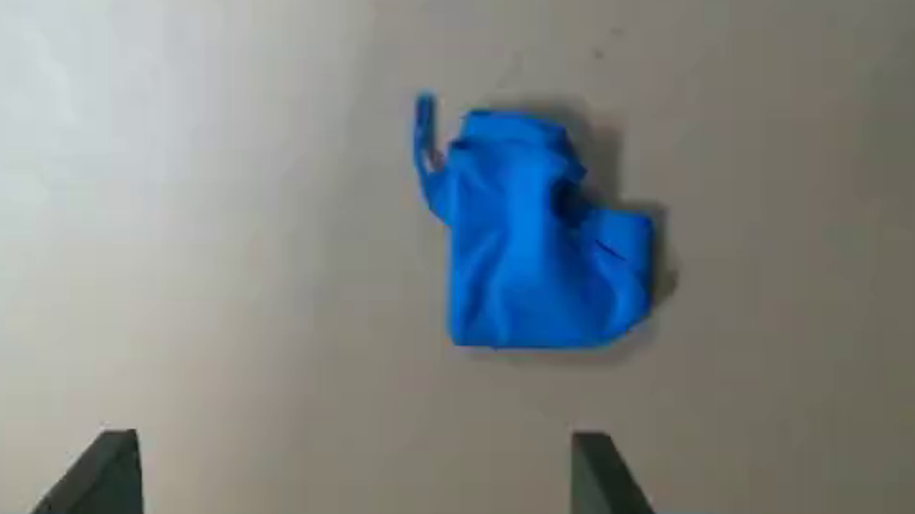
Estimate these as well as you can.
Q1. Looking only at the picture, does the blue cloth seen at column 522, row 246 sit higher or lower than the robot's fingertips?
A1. higher

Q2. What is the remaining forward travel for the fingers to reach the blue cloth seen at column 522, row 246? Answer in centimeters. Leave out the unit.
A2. 24.4

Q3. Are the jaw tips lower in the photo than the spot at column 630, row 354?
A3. yes

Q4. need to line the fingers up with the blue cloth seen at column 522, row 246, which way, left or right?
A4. right

